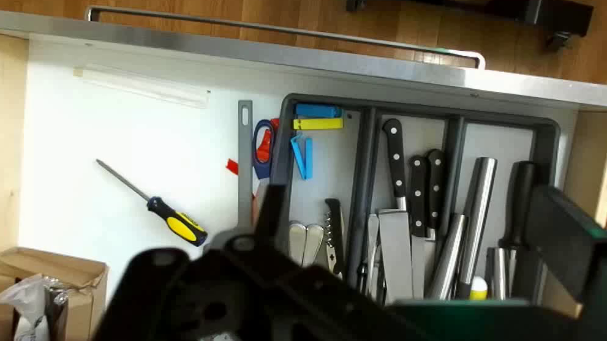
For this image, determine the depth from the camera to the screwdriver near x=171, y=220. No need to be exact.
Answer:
25 inches
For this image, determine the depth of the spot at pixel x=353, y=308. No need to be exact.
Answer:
3 inches
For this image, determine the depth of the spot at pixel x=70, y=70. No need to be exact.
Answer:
26 inches
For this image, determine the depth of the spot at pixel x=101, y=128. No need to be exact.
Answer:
26 inches
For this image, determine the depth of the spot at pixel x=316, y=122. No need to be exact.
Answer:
23 inches
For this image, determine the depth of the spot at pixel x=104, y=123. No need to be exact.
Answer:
26 inches
